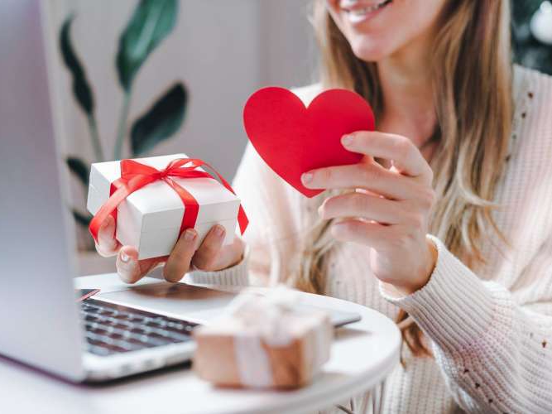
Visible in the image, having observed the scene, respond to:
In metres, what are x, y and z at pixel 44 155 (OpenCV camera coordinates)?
(-0.17, -0.04, 0.49)

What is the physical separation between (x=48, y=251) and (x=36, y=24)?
17 centimetres

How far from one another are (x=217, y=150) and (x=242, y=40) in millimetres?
451

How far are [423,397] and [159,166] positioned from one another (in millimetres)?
583

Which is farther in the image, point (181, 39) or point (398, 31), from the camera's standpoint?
point (181, 39)

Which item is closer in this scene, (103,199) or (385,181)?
(385,181)

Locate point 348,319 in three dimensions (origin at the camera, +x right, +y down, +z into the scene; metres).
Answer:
(0.07, 0.11, 0.67)

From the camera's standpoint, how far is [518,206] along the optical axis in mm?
1129

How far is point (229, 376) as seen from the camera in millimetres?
491

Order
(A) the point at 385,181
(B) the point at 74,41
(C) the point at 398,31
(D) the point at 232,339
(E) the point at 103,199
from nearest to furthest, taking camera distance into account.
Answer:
1. (D) the point at 232,339
2. (A) the point at 385,181
3. (E) the point at 103,199
4. (C) the point at 398,31
5. (B) the point at 74,41

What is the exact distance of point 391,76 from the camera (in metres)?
1.31

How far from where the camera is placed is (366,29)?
111 centimetres

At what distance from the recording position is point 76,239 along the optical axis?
2.42 meters

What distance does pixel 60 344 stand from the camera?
512mm

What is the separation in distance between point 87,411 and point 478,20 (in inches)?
40.1

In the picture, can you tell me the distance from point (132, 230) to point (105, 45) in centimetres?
178

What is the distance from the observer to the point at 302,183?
0.73 m

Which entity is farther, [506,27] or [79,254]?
[79,254]

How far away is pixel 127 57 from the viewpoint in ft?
7.91

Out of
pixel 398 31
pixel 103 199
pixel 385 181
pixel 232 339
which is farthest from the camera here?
pixel 398 31

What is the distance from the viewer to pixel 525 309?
982mm

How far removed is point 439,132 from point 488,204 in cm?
23

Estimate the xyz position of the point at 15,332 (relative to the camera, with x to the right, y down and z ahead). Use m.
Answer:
(-0.23, 0.11, 0.57)
